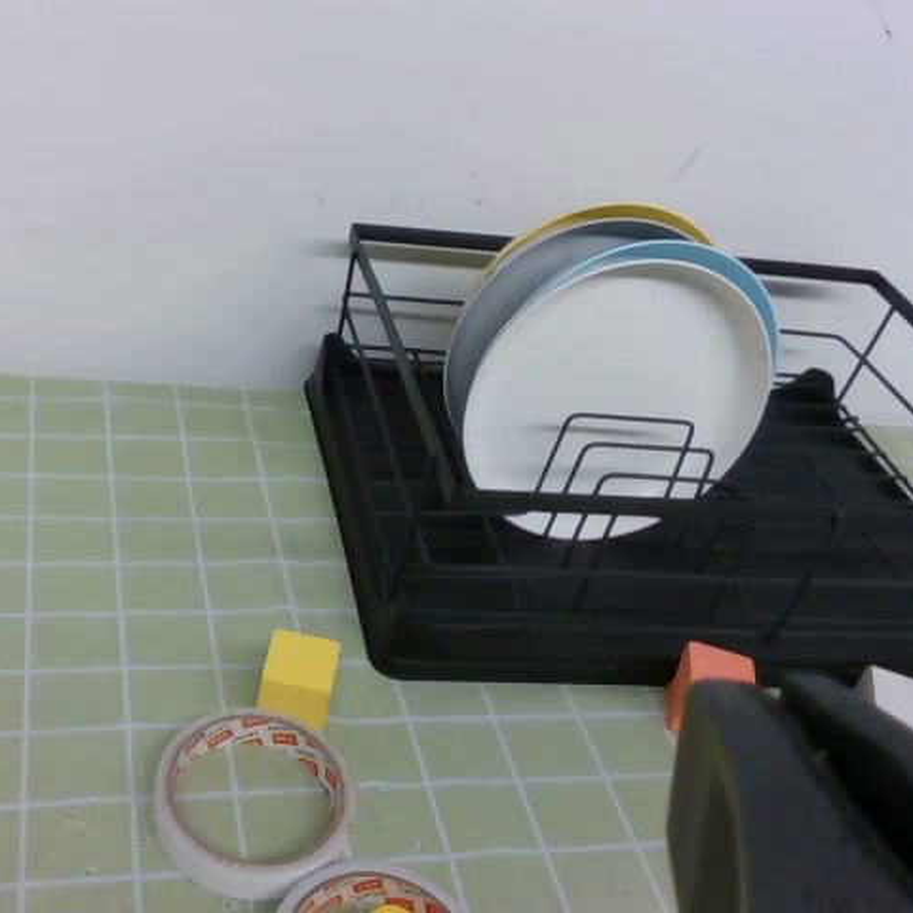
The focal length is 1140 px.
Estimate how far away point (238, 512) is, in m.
0.720
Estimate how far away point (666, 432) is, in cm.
73.7
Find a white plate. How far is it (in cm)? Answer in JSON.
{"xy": [640, 337], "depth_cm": 70.7}
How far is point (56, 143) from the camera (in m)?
0.738
